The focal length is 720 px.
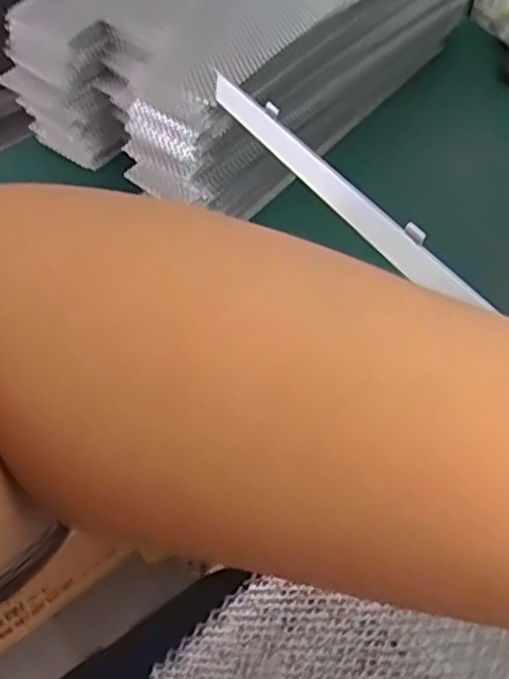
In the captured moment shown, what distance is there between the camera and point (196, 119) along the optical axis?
18.30 inches

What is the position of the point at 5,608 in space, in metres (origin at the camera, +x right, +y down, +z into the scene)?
(-0.336, 0.362, 0.972)

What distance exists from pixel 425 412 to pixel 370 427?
14 mm

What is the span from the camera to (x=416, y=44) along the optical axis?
63.2cm

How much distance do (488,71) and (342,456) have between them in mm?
593

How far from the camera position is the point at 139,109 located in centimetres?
49.1

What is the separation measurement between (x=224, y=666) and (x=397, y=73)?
1.668ft

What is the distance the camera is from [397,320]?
0.181 metres

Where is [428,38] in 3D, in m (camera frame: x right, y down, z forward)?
(0.155, -0.269, 0.644)

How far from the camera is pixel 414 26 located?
0.615 m

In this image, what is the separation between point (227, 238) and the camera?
194 millimetres

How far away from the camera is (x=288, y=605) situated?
13.45 inches

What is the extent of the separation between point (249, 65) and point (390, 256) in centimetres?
25.1

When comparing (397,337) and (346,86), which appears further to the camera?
(346,86)

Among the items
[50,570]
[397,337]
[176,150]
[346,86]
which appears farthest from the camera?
[50,570]

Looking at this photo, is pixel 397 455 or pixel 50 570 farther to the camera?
pixel 50 570

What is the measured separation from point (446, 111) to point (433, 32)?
7.3 cm

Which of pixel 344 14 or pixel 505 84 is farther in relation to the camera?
pixel 505 84

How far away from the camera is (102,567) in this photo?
1.040m

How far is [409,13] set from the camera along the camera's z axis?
599 mm

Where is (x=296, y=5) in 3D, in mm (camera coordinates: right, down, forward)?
(31, -243, 518)

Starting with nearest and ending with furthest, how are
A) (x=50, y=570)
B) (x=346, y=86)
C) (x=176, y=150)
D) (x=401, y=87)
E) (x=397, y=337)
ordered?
(x=397, y=337) → (x=176, y=150) → (x=346, y=86) → (x=401, y=87) → (x=50, y=570)

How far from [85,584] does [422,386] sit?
0.978 m
